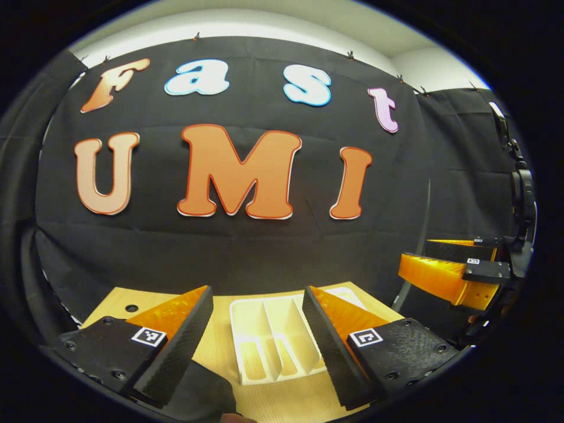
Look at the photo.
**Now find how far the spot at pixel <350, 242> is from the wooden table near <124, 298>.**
Around 1031 mm.

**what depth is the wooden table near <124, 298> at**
Close to 503 mm.

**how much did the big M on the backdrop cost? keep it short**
Can't tell from the photo

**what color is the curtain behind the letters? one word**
Black

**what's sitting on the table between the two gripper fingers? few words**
A cream compartment tray

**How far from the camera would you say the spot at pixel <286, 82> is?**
Roughly 553 mm.

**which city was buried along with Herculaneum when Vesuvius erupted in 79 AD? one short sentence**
Pompeii was buried in that eruption.

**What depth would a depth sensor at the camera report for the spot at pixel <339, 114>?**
Roughly 631 mm from the viewpoint.

